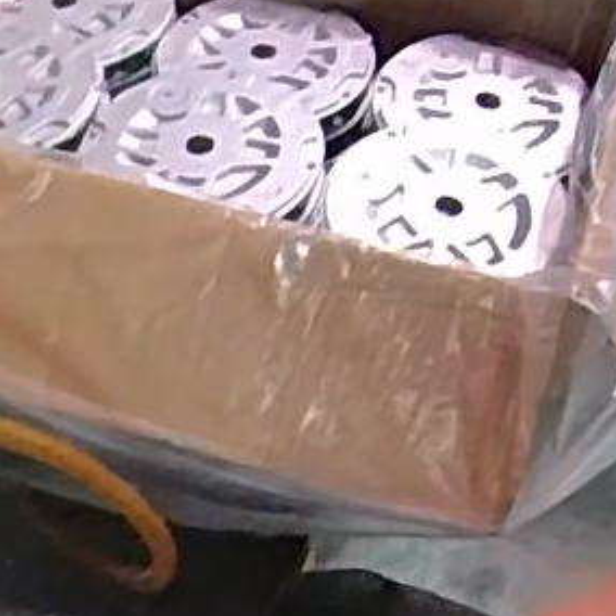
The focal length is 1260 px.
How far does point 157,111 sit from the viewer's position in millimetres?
741

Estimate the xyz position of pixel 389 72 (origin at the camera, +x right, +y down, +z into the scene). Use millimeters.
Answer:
(50, -144, 761)

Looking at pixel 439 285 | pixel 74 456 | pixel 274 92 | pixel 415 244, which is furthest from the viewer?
pixel 274 92

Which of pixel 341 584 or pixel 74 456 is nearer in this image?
pixel 74 456

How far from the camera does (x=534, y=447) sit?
0.601 meters

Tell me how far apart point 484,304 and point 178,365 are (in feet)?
0.505

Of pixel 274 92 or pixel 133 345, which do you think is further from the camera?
pixel 274 92

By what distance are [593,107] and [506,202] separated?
0.070 m

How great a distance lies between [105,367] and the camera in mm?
640

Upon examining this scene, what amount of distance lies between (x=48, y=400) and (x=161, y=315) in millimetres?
76

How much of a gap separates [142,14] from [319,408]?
0.323m

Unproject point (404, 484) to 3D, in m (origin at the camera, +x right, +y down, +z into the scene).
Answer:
(0.047, 0.086, 0.620)

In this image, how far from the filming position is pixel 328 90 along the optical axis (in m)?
0.758

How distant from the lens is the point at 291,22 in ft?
2.629

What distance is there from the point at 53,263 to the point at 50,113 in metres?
0.128

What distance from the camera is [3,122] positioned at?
0.728 meters

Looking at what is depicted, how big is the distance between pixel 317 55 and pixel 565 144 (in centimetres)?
16.8

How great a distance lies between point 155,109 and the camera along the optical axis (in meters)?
0.742

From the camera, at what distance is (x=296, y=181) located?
0.699 meters

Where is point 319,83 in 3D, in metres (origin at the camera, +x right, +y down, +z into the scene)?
(0.007, -0.138, 0.765)

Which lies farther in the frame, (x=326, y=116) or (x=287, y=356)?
(x=326, y=116)

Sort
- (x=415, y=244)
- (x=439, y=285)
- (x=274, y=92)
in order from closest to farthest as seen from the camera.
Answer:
(x=439, y=285), (x=415, y=244), (x=274, y=92)

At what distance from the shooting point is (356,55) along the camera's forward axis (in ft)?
2.570
